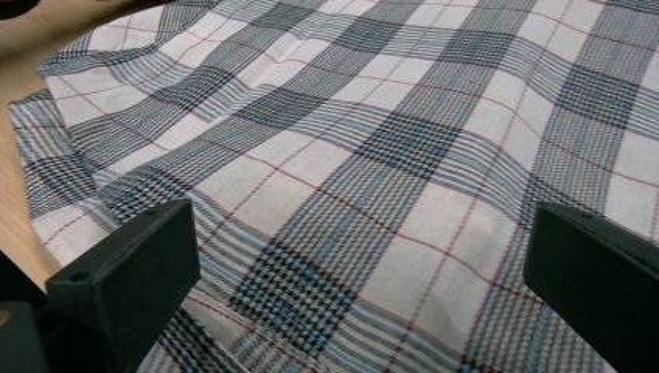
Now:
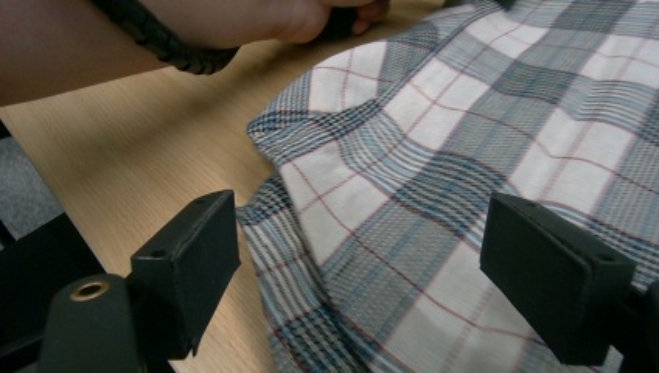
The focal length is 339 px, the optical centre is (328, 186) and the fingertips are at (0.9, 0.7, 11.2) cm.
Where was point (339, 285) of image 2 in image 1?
[85, 139]
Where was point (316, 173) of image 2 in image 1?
[81, 83]
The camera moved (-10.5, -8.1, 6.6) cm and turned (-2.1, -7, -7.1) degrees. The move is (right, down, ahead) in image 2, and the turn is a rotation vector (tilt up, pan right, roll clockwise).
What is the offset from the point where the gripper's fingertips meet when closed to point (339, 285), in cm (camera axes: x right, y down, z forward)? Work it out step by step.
In image 1: (85, 139)
Lens distortion: small
Without the rotation = (85, 139) rotated by (2.1, 7, 7.1) degrees = (149, 105)
Disparity in x = 149 − 339 = -190 px
Pixels from centre = 149 − 328 = -179 px
Depth = (focal length × move right − pixels from centre × move ahead) / disparity = (339 × (-10.5) − (-179) × 6.6) / (-190) = (-3559.5 − (-1181.4)) / (-190) = -2378.1 / (-190) = 12.5 cm
Right of the camera = (x − centre x) × depth / focal length = (339 − 328) × 12.5 / 339 = 0.4 cm
Down from the camera = (y − centre y) × depth / focal length = (285 − 186) × 12.5 / 339 = 3.7 cm
Offset = (right, down, depth) − fingertips = (0.4, 3.7, 12.5) − (0.9, 0.7, 11.2) = (-0.5, 3.0, 1.3) cm
Would the fingertips close on that exact spot? no
